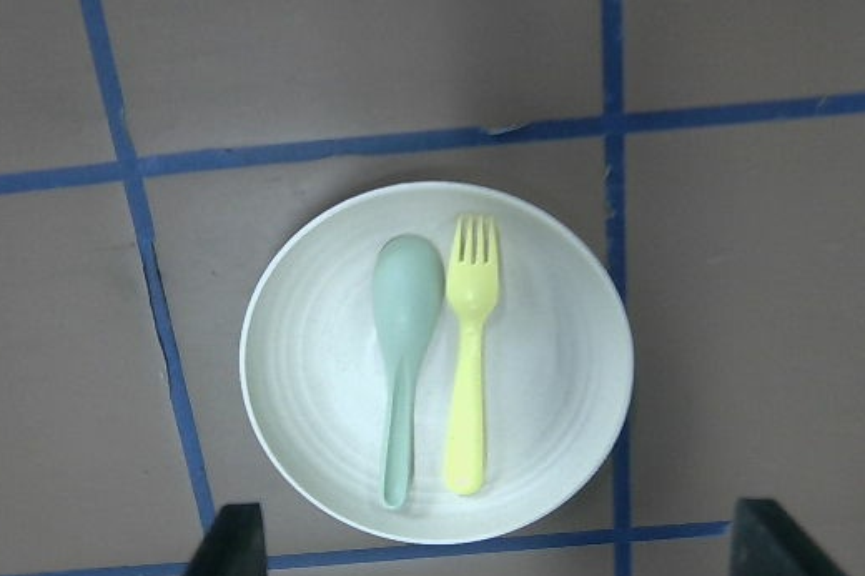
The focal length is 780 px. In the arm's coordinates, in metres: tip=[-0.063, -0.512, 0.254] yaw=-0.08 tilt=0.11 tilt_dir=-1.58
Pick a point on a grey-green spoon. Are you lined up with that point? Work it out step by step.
Grey-green spoon: at (405, 352)
Spot straight below the gripper: (470, 259)
Offset right in the image: about -0.034 m
Offset up in the image: about -0.050 m
Image right, in the arm's axes = (cos(yaw), sin(yaw)) = (cos(-0.08), sin(-0.08)) = (0.997, -0.080)
Image up, in the arm's axes = (-sin(yaw), cos(yaw)) = (0.080, 0.997)
Move = offset right * image right + offset up * image up = -0.034 * (0.997, -0.080) + (-0.050) * (0.080, 0.997) = (-0.038, -0.047) m
Target = tip + move = (-0.063, -0.512) + (-0.038, -0.047) = (-0.101, -0.559) m
Distance to move = sqrt((-0.038)^2 + (-0.047)^2) = 0.060 m
Lined up (within 0.02 m)? 0.060 >= 0.02, so no
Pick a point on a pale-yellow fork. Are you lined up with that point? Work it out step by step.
Pale-yellow fork: at (471, 383)
Spot straight below the gripper: (470, 259)
Offset right in the image: about -0.001 m
Offset up in the image: about -0.068 m
Image right, in the arm's axes = (cos(yaw), sin(yaw)) = (cos(-0.08), sin(-0.08)) = (0.997, -0.080)
Image up, in the arm's axes = (-sin(yaw), cos(yaw)) = (0.080, 0.997)
Move = offset right * image right + offset up * image up = -0.001 * (0.997, -0.080) + (-0.068) * (0.080, 0.997) = (-0.006, -0.068) m
Target = tip + move = (-0.063, -0.512) + (-0.006, -0.068) = (-0.069, -0.580) m
Distance to move = sqrt((-0.006)^2 + (-0.068)^2) = 0.068 m
Lined up (within 0.02 m)? 0.068 >= 0.02, so no
